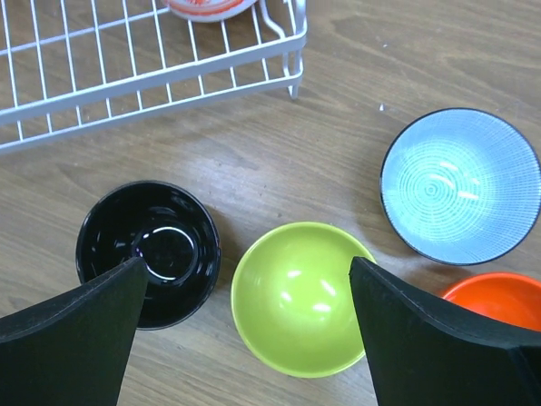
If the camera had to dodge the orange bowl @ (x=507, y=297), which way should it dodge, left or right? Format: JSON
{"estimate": "left"}

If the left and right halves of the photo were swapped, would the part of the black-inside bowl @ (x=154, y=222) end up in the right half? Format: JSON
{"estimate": "yes"}

